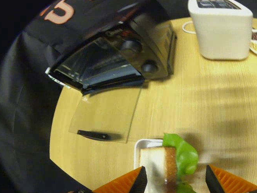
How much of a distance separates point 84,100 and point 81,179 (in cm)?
34.0

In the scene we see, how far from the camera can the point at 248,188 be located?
0.124ft

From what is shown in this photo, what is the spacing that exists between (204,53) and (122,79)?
220mm

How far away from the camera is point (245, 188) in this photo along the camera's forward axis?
0.132 feet

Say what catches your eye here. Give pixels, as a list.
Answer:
- white tray (139, 147)
- black toaster oven (115, 53)
- toast-and-lettuce sandwich (167, 176)

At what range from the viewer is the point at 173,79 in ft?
0.91

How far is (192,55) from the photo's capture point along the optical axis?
0.923ft

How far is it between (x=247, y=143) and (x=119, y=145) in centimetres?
28.6

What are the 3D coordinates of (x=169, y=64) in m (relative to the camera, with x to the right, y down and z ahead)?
(0.085, -0.083, 0.269)

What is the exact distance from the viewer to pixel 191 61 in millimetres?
275

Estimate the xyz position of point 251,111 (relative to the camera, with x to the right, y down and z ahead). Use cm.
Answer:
(21.7, 2.3, 15.1)

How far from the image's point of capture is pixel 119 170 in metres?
0.28

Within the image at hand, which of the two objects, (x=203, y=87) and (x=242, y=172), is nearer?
(x=242, y=172)

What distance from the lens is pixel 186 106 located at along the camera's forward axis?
0.23 m

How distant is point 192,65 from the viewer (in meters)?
0.27

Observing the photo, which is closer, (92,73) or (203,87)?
(203,87)

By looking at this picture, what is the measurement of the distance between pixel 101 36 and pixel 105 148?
30.4 cm

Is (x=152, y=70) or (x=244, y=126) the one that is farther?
(x=152, y=70)
